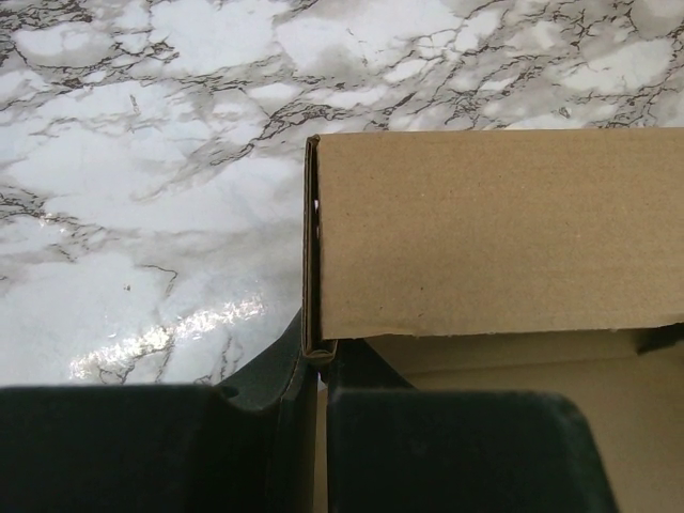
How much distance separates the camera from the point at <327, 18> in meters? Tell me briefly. The point at <327, 18> sits 0.21m from the camera.
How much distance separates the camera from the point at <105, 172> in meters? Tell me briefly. The point at <105, 172> sits 0.18m from the camera.
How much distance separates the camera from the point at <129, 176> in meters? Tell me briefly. The point at <129, 176> sits 0.18m from the camera.
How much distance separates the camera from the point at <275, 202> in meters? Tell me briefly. The point at <275, 202> sits 0.19m from the camera.
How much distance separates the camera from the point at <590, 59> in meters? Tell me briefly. The point at <590, 59> sits 0.23m from the camera.
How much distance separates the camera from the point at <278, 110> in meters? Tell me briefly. The point at <278, 110> sits 0.20m from the camera.
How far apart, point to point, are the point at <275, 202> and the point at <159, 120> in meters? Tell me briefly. The distance of the point at <275, 202> from the point at <159, 120> is about 0.06m.
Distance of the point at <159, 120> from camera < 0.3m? yes
